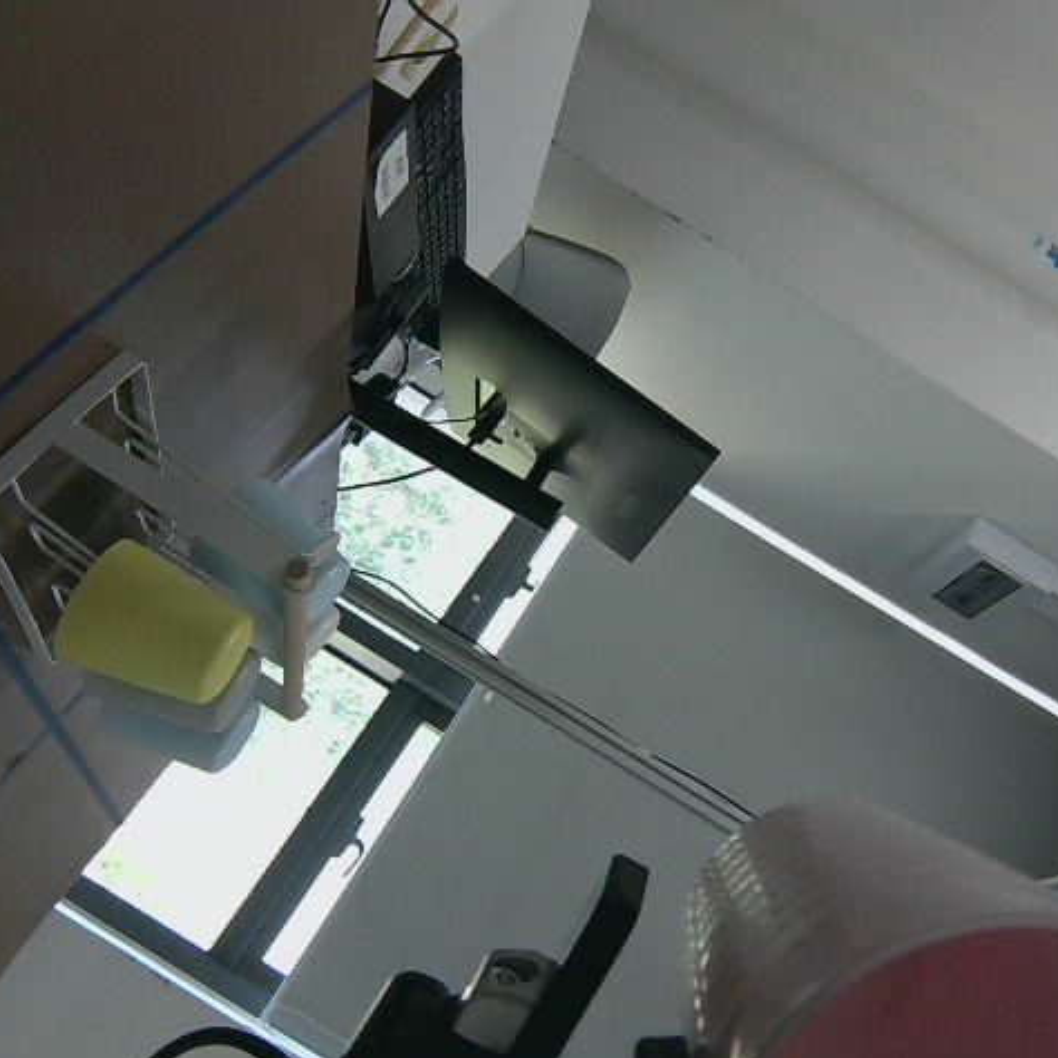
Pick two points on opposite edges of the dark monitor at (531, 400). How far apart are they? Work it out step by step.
True size: about 31.2 cm
Opposite edges: (441, 335), (676, 506)
Size in pixels = sqrt((676 - 441)^2 + (506 - 335)^2) = 291 px
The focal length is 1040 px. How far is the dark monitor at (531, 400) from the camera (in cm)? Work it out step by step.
Distance = focal length * true size / size in pixels = 1040 * 31.2 / 291 = 111.5 cm
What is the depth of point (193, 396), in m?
0.733
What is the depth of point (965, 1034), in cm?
19.3
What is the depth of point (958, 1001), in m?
0.189
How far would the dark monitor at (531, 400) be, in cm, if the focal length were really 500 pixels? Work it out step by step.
Distance = focal length * true size / size in pixels = 500 * 31.2 / 291 = 53.6 cm
